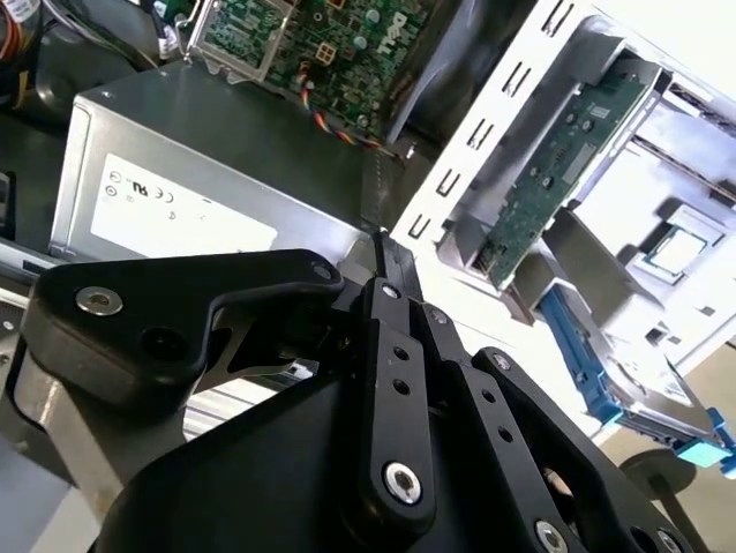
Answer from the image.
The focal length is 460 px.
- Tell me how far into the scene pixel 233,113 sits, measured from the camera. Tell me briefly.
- It's about 246mm away.
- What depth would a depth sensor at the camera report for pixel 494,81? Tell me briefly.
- Roughly 162mm.
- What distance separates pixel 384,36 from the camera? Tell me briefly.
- I'd estimate 295mm.
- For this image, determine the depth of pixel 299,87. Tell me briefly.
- Its depth is about 313mm.
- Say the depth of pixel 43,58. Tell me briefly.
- Depth: 308mm.
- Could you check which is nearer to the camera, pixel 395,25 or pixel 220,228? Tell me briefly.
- That would be pixel 220,228.
